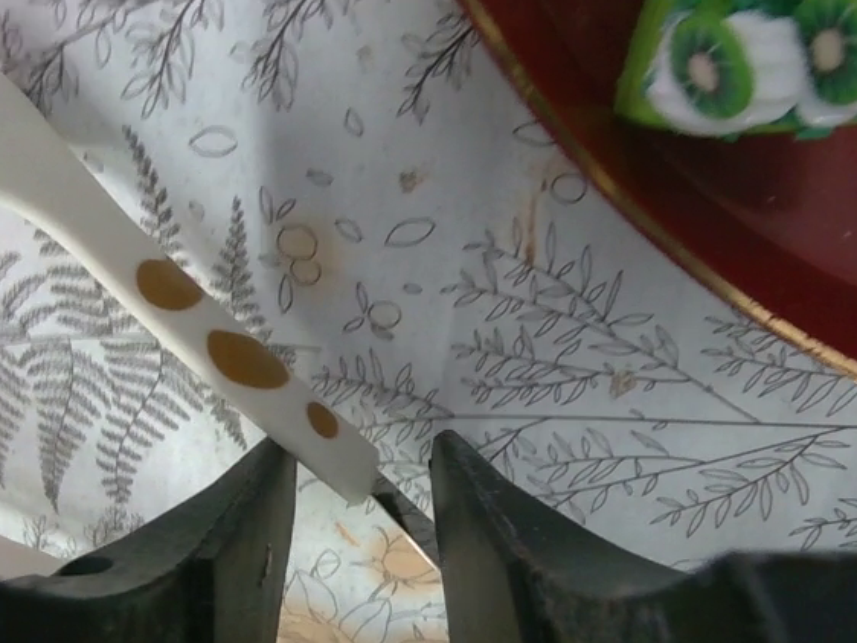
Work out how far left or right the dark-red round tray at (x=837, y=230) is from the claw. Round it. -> Around 0.08 meters right.
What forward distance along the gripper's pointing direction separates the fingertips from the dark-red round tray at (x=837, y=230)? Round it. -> 0.01 meters or so.
